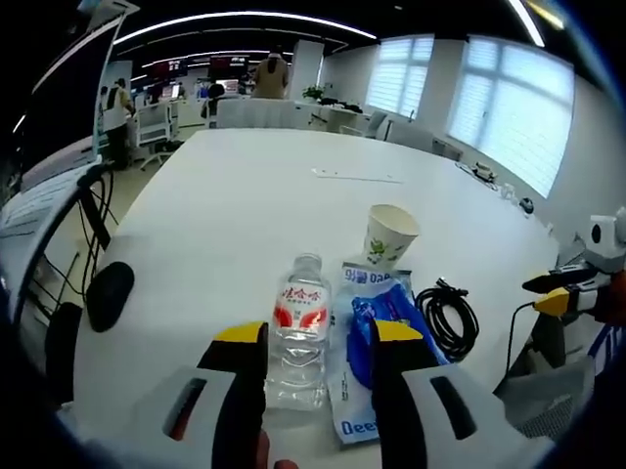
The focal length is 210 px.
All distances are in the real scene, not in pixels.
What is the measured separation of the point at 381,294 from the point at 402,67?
13.645 ft

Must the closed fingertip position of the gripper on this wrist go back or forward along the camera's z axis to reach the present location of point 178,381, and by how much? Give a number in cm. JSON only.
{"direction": "back", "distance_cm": 7.7}

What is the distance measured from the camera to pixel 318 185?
47.4cm

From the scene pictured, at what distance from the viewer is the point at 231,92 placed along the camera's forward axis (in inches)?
95.82

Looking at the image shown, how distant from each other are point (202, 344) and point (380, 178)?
1.942ft

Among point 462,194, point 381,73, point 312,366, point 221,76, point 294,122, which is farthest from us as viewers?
point 381,73

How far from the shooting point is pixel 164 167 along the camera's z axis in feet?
1.466

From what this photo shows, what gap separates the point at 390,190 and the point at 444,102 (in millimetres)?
2839

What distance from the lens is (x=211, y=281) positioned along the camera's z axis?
8.77 inches

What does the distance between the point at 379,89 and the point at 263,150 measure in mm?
4046

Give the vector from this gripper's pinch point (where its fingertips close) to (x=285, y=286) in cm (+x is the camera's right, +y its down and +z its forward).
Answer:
(-2.9, -0.1, 6.0)

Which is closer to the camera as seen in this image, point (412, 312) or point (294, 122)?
point (412, 312)

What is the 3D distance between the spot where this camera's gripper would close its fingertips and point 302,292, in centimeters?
5.3

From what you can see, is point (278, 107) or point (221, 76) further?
point (221, 76)

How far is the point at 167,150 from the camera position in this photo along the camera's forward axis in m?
2.110

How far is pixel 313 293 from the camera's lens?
178mm

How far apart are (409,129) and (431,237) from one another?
1.497 meters

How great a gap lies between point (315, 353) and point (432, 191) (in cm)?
63.8

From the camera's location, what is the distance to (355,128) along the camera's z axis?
2.946m

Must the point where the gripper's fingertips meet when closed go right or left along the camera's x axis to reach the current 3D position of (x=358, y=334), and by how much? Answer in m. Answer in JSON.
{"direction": "right", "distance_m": 0.041}

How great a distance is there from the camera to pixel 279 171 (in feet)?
1.640

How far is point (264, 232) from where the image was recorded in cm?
31.2

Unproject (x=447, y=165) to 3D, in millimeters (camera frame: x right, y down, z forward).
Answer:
(821, -430, 1089)

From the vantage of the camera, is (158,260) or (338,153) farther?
(338,153)

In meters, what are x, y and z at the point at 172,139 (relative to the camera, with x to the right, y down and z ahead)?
(-2.082, -1.331, 2.169)

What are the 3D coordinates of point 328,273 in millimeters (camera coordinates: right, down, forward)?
(12, 53, 271)

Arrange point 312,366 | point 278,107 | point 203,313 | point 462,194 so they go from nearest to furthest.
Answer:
1. point 312,366
2. point 203,313
3. point 462,194
4. point 278,107
